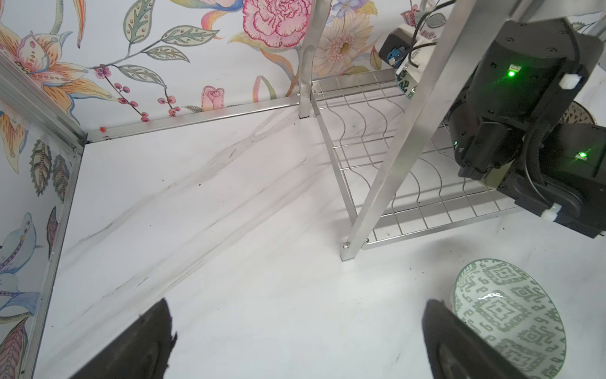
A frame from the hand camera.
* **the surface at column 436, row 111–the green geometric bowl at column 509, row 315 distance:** 34.2 centimetres
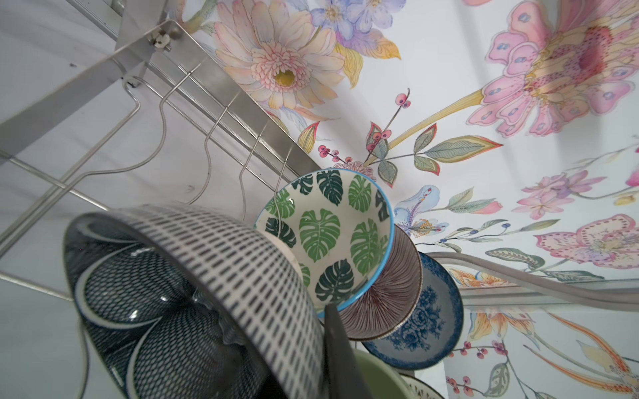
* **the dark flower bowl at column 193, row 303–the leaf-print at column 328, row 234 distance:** 12.5 centimetres
